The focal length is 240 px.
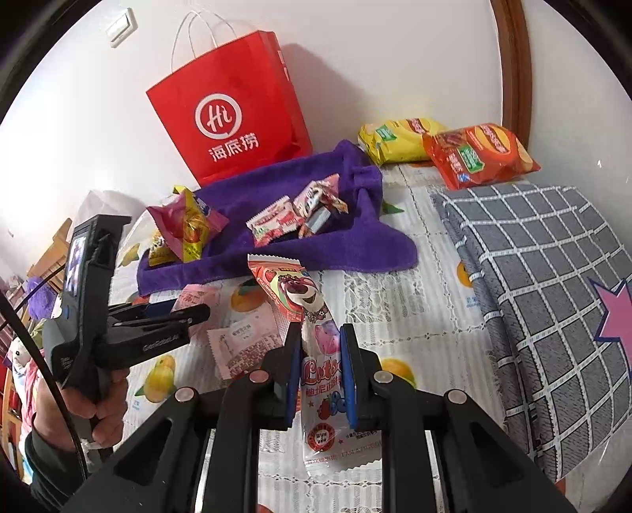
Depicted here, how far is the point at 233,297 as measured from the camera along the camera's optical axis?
0.26 m

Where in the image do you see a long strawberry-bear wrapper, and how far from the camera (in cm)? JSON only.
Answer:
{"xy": [304, 316], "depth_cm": 11.0}

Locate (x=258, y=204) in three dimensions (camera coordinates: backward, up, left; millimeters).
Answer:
(-371, 102, 101)

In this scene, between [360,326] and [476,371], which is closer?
[476,371]

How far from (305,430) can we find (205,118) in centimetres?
43.2

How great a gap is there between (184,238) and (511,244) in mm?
377

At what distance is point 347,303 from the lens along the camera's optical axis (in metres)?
0.23

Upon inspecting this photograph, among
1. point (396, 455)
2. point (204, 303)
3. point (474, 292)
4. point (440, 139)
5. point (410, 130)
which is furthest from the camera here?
point (410, 130)

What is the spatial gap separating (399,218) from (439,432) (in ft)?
0.86

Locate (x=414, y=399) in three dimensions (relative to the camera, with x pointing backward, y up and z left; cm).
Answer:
(-6.3, -4.0, -2.8)

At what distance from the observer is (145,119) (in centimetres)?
38.4

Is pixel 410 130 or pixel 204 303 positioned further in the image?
pixel 410 130

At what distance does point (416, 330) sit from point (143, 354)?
8.42 inches

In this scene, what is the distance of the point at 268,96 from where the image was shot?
0.30 meters

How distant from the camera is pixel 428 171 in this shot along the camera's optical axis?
34.2 cm

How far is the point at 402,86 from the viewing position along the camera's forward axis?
14.31 inches

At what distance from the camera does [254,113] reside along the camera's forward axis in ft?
1.04

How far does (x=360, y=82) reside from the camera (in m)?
0.36
